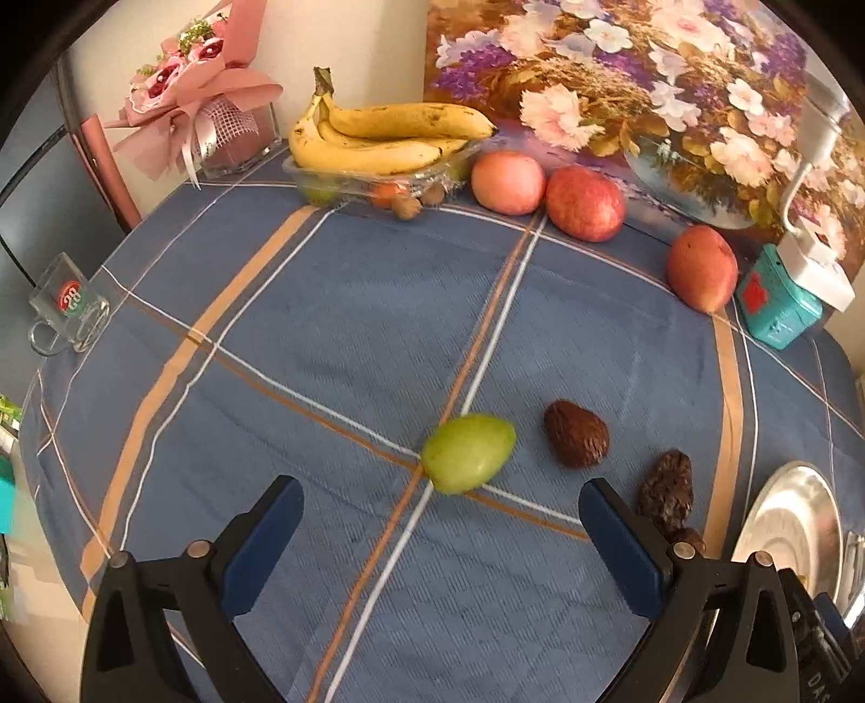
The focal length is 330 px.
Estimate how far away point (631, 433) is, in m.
0.185
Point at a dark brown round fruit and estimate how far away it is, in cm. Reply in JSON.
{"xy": [578, 435], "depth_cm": 16.4}
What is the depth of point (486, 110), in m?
0.258
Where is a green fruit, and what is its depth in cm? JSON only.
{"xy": [470, 448], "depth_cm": 15.7}
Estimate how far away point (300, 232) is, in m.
0.281
